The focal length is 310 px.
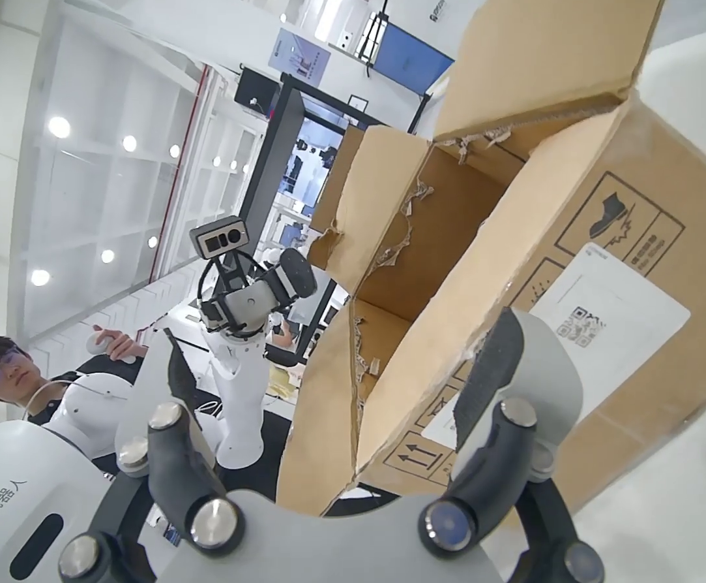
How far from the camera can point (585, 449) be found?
0.599ft

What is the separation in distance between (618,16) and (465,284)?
0.456 feet

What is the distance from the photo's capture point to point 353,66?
3.740 metres

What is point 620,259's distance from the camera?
134 mm

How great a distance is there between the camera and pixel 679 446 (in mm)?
175

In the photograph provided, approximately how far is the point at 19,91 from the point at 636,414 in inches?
204.26

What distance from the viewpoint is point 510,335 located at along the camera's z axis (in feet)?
0.281

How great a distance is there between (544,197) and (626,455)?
0.548 feet

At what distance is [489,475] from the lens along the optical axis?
6.3cm

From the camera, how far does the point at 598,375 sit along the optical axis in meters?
0.158

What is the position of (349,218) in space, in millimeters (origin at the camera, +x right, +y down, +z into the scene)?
(-9, -104, 477)

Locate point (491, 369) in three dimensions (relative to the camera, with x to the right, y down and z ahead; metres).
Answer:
(0.037, 0.022, 0.085)

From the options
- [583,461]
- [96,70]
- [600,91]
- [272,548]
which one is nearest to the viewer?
[272,548]

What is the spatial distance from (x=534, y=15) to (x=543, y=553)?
274 millimetres

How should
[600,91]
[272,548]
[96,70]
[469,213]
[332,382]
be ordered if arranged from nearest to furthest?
[272,548] < [600,91] < [332,382] < [469,213] < [96,70]

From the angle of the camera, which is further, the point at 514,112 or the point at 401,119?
the point at 401,119

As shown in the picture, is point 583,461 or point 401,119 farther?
point 401,119

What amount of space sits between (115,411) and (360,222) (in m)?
0.491

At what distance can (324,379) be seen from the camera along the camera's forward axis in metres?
0.341

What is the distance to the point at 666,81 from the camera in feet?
0.906

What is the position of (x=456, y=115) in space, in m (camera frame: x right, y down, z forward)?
(0.102, -0.171, 0.309)

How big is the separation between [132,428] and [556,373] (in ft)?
0.358

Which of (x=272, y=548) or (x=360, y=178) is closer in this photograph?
(x=272, y=548)
